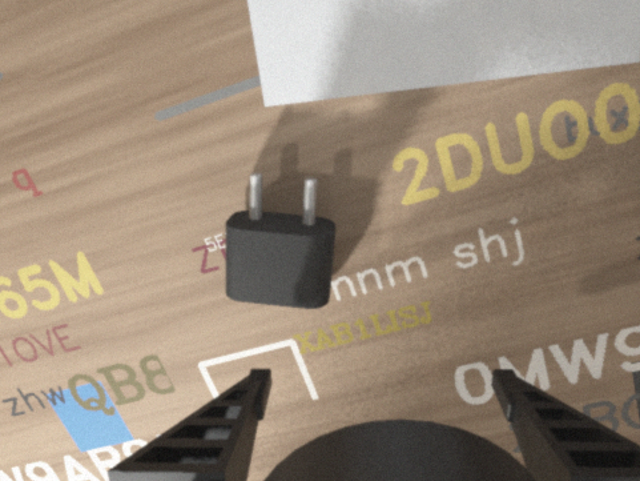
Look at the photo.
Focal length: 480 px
Which object, the point at (57, 111) or the point at (325, 420), has more distance to the camera? Use a full sentence.

Given the point at (57, 111) and the point at (325, 420), the farther one from the lens is the point at (325, 420).

Please tell me the depth of the plug seen at (280, 253) as seen from the camera. (in centimeters) Use a full sentence.

From the look of it, the plug seen at (280, 253) is 16.5 centimetres from the camera.

what is distance of the point at (288, 447) to the camera
(in centimeters) Use a full sentence.

The camera sees the point at (288, 447) at a depth of 22.1 centimetres.

Which one is farther, camera-wise: the point at (55, 49) or the point at (79, 308)? Use a full sentence.

When the point at (55, 49) and the point at (79, 308) are compared by camera distance, the farther is the point at (79, 308).

Can you tell if the point at (603, 347) is more than 40 centimetres away from the camera? Return a boolean.

false

From where this photo was taken, how far away is the point at (178, 297)? (in centimeters) Use a full sentence.

The point at (178, 297) appears at a camera distance of 19.8 centimetres.

